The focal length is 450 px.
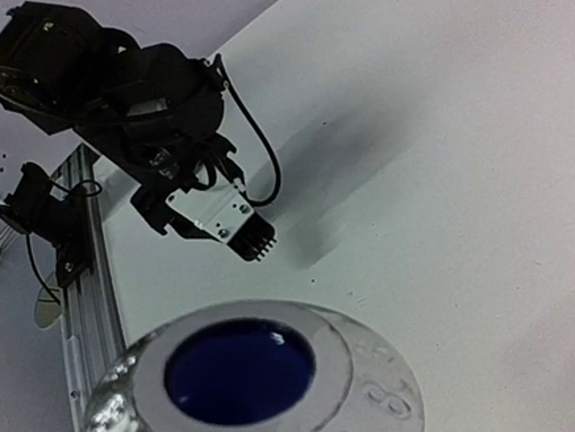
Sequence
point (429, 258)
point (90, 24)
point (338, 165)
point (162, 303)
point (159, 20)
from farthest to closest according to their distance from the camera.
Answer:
point (159, 20) → point (162, 303) → point (338, 165) → point (429, 258) → point (90, 24)

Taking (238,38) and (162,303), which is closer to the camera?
(162,303)

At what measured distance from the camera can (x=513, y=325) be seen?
11.47 inches

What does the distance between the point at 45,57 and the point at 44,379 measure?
45.0cm

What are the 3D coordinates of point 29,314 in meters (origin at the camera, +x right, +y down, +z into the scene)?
(-0.407, 0.152, 0.625)

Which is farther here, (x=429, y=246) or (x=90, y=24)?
(x=429, y=246)

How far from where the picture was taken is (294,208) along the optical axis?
0.460 m

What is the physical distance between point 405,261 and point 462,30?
0.289m

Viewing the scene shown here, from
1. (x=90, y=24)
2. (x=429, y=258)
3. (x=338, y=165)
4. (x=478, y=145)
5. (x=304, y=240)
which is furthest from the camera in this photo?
(x=338, y=165)

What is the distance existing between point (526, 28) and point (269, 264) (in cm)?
37.8

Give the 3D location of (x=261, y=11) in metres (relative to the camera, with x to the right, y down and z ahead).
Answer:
(-0.045, -0.366, 0.755)

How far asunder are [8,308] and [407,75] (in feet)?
2.371

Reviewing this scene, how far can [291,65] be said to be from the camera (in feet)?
1.968

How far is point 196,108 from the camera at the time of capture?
11.56 inches

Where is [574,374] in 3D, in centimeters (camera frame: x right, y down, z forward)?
(19.4, 10.4, 25.0)

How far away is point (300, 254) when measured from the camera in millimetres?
425

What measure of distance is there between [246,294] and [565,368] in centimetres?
29.0

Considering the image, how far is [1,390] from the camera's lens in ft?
1.866

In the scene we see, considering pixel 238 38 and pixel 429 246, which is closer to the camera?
pixel 429 246

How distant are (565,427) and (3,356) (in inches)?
29.64

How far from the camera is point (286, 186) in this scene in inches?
18.95

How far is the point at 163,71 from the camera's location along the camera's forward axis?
271mm

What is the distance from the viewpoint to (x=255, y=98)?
601 mm
